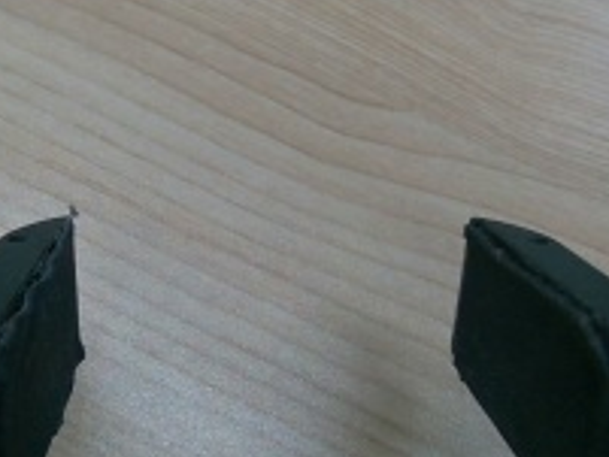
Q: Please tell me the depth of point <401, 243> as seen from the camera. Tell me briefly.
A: Estimated at 5.8 inches.
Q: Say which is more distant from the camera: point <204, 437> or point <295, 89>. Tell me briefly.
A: Point <295, 89> is farther.
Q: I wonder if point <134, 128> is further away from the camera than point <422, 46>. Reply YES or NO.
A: NO
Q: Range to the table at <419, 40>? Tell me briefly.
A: 7.0 inches from the camera.
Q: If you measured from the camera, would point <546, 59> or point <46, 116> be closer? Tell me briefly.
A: Point <46, 116>, it seems.
